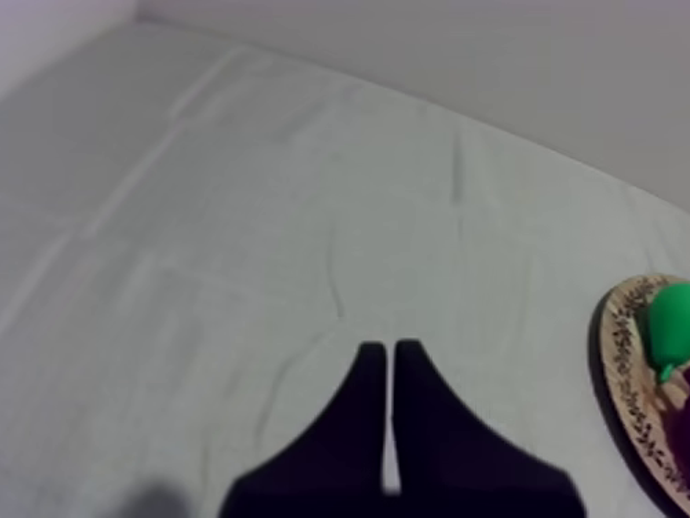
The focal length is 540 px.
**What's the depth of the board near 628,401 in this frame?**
Around 34.6 cm

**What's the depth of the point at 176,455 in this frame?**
Around 27.8 cm

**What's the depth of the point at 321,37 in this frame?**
Around 63.5 cm

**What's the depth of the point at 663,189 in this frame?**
Around 63.8 cm

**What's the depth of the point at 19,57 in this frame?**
Around 47.7 cm

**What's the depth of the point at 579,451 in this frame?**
Around 32.4 cm

